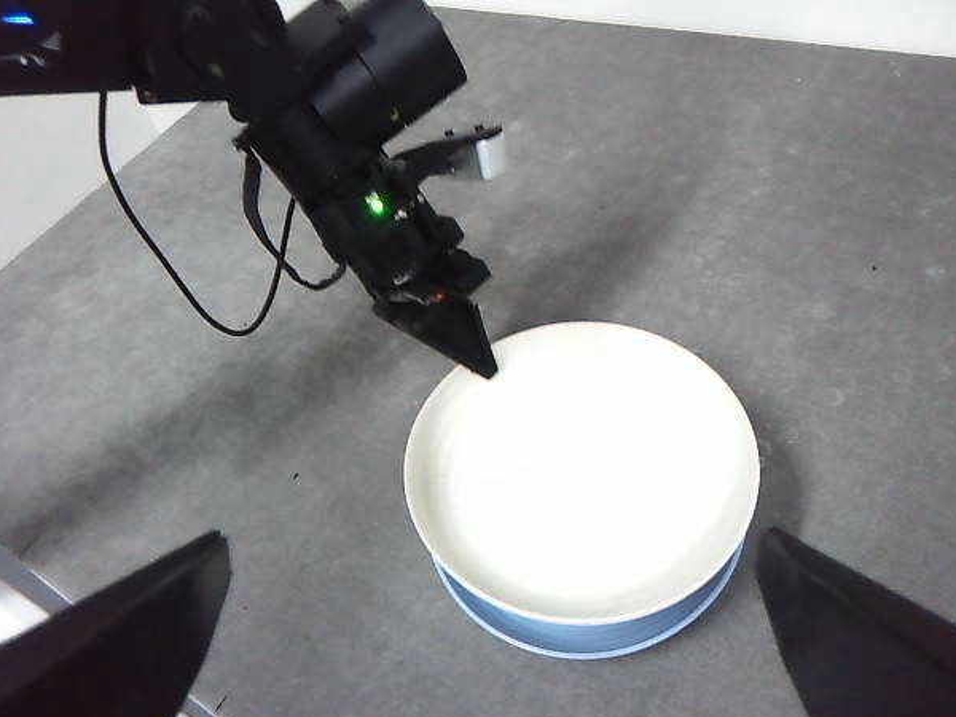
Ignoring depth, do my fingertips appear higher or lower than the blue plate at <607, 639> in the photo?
In the photo, the fingertips appear higher than the blue plate at <607, 639>.
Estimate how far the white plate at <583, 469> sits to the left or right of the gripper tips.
Lining my fingers up with the white plate at <583, 469> takes a sideways move of 55 millimetres right.
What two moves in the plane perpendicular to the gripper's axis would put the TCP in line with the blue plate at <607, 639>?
For the TCP to aim directly at the blue plate at <607, 639>, the required in-plane correction is 63 millimetres right and 203 millimetres down.
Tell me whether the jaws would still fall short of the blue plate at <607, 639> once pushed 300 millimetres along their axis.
No.
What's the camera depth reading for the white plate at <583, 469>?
The distance between the camera and the white plate at <583, 469> comes out to 433 millimetres.
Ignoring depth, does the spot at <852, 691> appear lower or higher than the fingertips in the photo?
The spot at <852, 691> is lower in the photo.
